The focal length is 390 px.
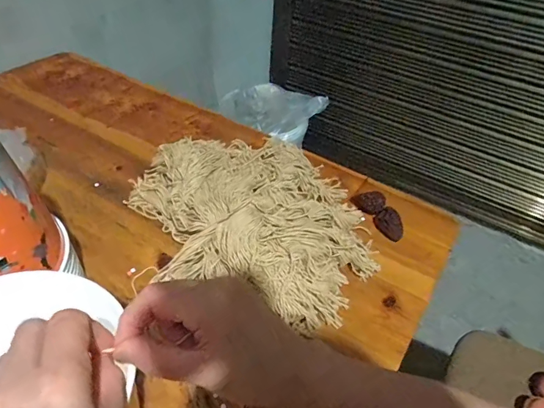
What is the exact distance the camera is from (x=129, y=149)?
0.62 meters

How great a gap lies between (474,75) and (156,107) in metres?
0.90

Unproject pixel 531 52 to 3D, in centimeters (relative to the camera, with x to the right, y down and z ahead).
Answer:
(64.3, -37.6, 97.3)

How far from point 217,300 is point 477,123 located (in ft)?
4.08

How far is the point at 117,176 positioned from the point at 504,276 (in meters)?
1.23

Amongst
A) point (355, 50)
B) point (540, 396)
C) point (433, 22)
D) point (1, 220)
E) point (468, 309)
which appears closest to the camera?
point (1, 220)

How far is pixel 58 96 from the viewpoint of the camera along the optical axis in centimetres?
71.2

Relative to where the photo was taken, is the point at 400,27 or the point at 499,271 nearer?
the point at 400,27

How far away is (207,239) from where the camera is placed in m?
0.44

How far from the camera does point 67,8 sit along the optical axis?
0.82 metres

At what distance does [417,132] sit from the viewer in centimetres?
143.9

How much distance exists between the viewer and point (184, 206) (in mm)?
481

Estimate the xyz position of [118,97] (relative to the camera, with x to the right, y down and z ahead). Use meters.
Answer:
(-0.281, -0.196, 0.720)

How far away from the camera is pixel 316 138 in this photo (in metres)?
1.72

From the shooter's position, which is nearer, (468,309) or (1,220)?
(1,220)

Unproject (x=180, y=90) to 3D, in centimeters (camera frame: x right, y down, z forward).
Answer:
(-25.9, -32.1, 111.1)

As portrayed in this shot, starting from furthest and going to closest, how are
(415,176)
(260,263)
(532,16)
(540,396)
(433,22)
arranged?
(415,176) > (433,22) > (532,16) > (540,396) > (260,263)

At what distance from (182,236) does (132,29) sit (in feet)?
2.30

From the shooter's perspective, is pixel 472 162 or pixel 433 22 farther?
pixel 472 162

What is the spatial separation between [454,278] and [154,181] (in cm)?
105.6

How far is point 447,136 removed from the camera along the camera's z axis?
4.461 ft

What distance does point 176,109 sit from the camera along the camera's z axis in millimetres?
698

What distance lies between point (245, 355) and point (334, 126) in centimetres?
149.5
